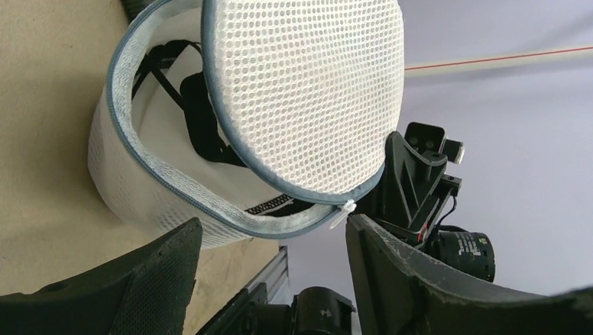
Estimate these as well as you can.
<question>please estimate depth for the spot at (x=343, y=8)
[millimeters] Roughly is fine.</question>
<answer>186 millimeters.</answer>
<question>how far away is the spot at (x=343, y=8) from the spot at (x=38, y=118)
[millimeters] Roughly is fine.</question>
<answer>189 millimeters.</answer>
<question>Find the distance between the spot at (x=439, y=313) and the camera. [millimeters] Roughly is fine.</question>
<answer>64 millimeters.</answer>
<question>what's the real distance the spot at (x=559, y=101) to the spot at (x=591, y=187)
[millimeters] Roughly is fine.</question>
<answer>181 millimeters.</answer>
